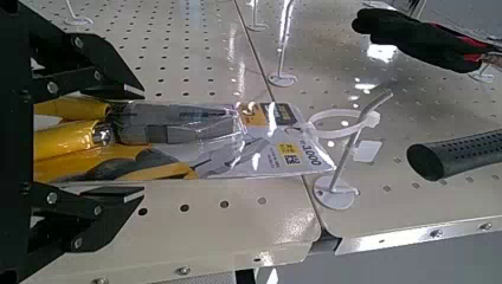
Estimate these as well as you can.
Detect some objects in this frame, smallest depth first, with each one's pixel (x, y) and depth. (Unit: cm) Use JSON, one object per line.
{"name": "black rubber handle", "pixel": [433, 161], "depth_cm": 14.2}
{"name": "white metal display hook", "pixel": [330, 191], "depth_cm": 20.7}
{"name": "black red glove", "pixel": [435, 44], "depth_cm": 27.3}
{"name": "white metal display hook", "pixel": [280, 78], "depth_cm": 32.6}
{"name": "white metal display hook", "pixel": [75, 20], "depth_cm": 39.2}
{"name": "white metal display hook", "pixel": [480, 76], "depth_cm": 39.2}
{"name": "white metal display hook", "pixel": [255, 26], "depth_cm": 44.8}

